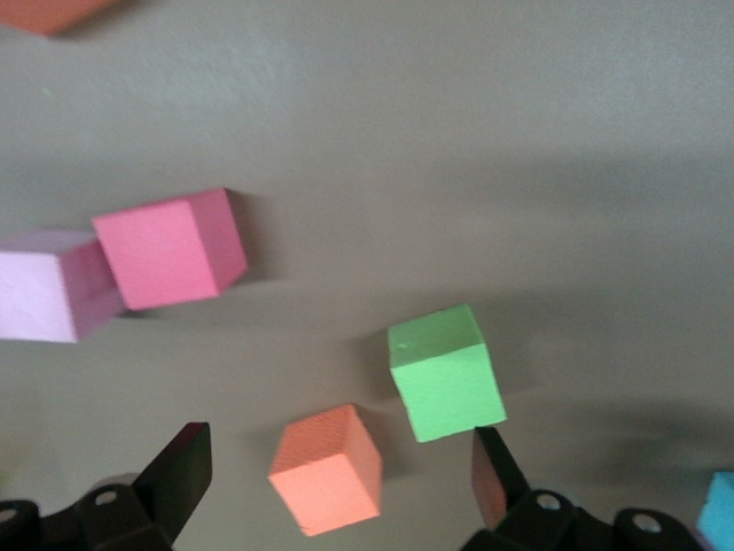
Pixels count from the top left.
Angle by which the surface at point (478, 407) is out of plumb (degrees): 90
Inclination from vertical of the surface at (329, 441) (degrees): 1
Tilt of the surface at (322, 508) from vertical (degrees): 89
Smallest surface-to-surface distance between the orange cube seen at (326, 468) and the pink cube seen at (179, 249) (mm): 129
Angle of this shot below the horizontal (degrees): 71
